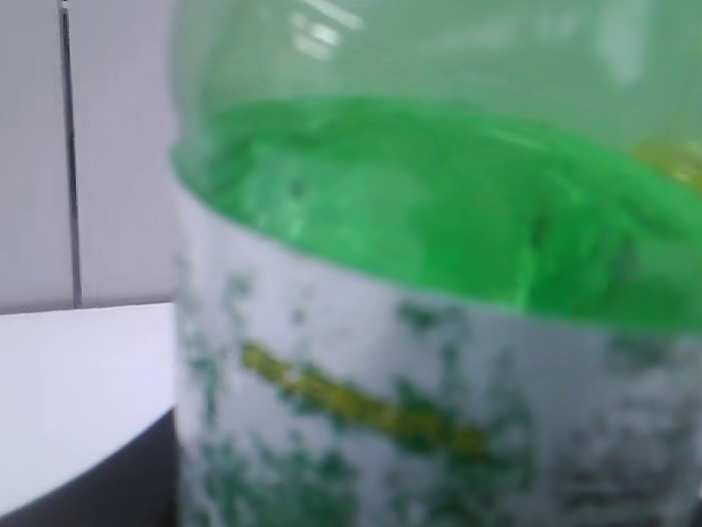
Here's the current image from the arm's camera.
| depth of pixel (61, 67) (mm) | 225 |
| camera depth of pixel (39, 507) (mm) | 67 |
| viewer distance to pixel (140, 295) (mm) | 273 |
| pixel (98, 32) distance to camera (mm) | 223 |
